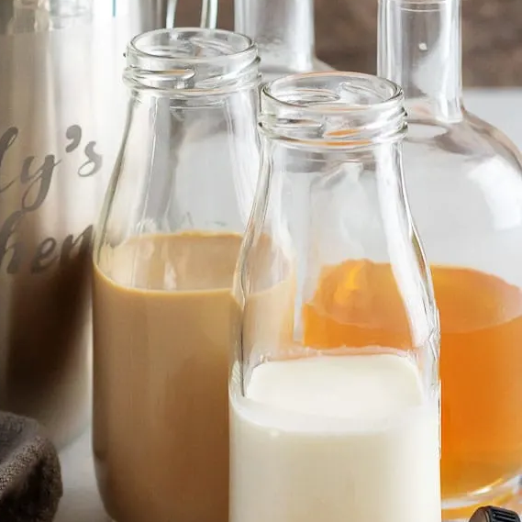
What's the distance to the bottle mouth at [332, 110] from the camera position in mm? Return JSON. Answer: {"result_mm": 601}
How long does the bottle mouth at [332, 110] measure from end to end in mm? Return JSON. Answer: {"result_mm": 41}
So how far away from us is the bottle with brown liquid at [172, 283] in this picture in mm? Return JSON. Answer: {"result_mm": 677}
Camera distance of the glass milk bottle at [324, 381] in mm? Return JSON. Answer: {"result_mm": 633}
